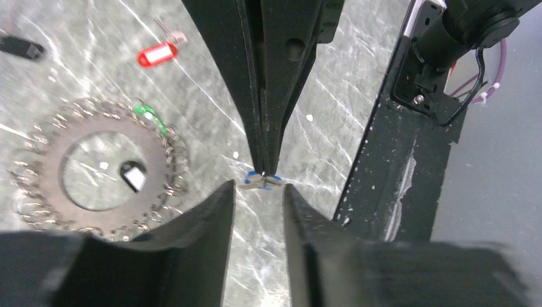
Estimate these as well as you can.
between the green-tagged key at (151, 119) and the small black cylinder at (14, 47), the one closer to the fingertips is the green-tagged key.
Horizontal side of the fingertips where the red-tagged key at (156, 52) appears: left
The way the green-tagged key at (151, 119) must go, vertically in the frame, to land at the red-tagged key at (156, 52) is up.
